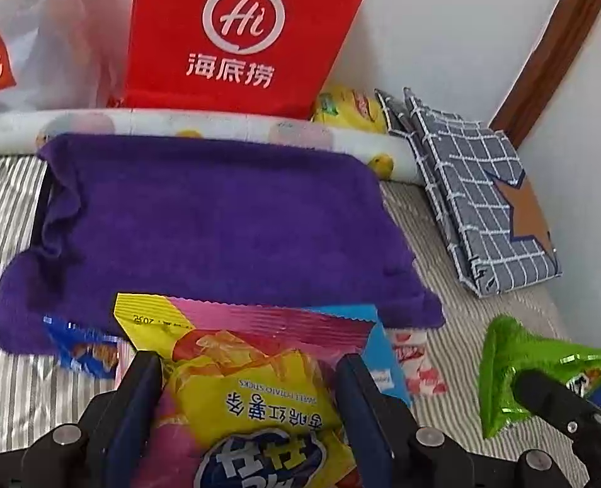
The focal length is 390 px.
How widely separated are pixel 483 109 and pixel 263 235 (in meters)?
0.59

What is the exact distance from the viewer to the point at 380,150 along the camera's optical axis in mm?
485

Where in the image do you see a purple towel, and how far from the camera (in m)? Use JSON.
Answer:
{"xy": [216, 225], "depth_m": 0.355}

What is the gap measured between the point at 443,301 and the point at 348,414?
0.35 m

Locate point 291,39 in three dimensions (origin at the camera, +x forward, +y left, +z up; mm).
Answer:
(380, 4, 221)

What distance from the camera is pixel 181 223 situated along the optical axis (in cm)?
34.1

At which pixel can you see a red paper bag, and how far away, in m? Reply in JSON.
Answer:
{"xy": [247, 17], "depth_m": 0.349}

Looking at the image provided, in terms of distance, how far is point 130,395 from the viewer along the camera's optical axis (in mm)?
81

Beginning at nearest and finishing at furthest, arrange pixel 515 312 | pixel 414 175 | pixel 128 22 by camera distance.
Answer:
pixel 128 22
pixel 515 312
pixel 414 175

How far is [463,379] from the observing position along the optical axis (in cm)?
35.0

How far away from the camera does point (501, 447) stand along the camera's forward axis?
311 millimetres

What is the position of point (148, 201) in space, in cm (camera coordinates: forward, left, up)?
(34.4, 14.2, 4.2)

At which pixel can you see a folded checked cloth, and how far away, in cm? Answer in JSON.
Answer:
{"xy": [480, 199], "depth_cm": 51.6}

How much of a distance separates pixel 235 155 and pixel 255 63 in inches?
4.23

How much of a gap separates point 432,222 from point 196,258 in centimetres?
32.9

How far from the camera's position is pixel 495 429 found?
161 millimetres

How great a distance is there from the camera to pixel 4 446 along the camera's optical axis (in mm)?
170

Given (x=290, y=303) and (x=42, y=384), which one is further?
(x=290, y=303)

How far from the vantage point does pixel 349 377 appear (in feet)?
0.32

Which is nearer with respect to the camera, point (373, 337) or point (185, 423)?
point (185, 423)
